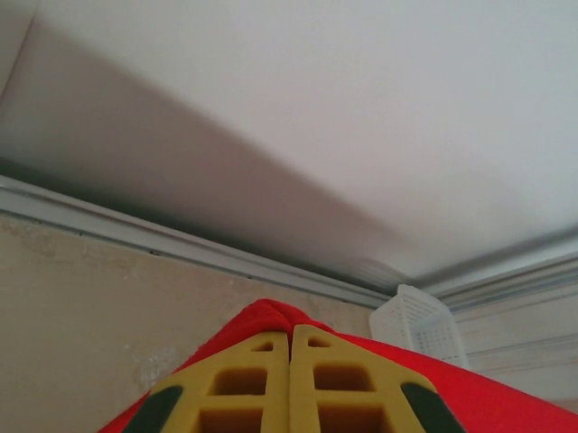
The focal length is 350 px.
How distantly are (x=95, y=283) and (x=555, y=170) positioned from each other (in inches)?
26.29

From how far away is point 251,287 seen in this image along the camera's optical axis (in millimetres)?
567

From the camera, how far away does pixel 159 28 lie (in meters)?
0.315

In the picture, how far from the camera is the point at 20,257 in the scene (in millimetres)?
356

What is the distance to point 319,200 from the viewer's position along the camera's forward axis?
567mm

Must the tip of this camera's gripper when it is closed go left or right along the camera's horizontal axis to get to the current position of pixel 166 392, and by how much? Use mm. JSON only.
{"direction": "left", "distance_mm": 22}

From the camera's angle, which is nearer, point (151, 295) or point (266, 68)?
point (266, 68)

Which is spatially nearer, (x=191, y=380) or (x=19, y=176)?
(x=191, y=380)

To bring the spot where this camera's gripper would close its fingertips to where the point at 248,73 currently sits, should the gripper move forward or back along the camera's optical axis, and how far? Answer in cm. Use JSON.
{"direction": "forward", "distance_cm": 26.6}

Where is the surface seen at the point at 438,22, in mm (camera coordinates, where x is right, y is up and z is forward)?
(142, 178, 322)

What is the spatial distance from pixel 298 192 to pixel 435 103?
0.745 feet

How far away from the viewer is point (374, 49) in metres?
0.343

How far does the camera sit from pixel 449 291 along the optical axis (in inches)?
34.19

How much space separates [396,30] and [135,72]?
0.846 feet

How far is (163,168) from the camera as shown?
47.5 cm

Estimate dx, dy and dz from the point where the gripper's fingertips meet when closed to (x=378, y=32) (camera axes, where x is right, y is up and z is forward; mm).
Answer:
(87, 206, 234)

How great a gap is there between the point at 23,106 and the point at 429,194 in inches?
22.15

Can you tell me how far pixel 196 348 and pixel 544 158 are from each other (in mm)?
559

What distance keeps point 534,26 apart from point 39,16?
0.450 metres

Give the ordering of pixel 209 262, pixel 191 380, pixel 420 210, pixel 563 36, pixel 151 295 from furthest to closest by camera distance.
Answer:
pixel 420 210
pixel 209 262
pixel 151 295
pixel 563 36
pixel 191 380

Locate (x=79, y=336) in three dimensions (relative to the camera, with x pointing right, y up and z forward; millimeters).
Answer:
(-215, -128, 365)

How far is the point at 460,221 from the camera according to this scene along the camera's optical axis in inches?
26.16

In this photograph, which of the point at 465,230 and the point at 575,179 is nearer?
the point at 575,179

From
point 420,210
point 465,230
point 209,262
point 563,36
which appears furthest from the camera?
point 465,230

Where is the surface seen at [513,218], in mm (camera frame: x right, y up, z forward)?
(441, -9, 675)

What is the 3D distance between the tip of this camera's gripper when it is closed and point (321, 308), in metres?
0.605

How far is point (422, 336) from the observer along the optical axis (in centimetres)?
86.9
